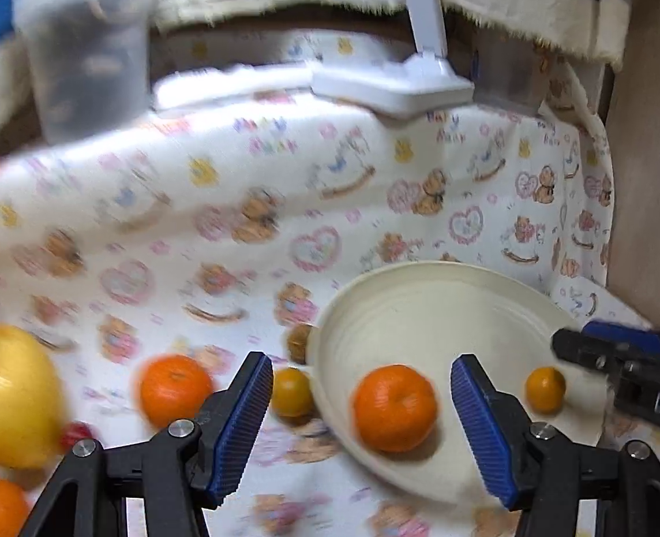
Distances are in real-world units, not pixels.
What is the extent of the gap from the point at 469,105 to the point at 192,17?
0.224 m

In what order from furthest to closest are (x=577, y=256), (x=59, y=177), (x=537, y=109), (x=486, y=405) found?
(x=577, y=256), (x=537, y=109), (x=59, y=177), (x=486, y=405)

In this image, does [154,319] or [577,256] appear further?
[577,256]

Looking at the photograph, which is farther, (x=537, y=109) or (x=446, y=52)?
(x=537, y=109)

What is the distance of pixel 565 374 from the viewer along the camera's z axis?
0.661 feet

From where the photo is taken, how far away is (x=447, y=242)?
11.25 inches

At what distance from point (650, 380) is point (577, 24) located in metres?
0.252

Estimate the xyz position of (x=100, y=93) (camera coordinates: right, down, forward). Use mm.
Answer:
(-137, -100, 156)

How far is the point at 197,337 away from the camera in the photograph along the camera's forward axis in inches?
9.21

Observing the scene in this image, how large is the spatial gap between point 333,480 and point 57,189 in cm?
22.3

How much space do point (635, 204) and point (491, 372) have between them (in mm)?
266

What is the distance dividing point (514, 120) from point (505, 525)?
304 mm

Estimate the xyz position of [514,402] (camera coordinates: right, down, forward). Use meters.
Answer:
(0.049, 0.036, 0.081)

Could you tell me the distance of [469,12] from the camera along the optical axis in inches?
7.99

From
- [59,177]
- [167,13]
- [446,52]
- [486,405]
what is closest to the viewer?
[486,405]

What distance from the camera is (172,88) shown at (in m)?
0.201

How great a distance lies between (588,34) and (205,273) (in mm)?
340

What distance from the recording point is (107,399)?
0.628ft

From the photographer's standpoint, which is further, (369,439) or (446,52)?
(446,52)

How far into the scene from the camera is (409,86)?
0.199m

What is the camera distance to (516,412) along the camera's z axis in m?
0.077

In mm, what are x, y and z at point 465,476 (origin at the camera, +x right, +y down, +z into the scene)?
(70, 112, 156)

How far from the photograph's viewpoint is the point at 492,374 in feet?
0.699
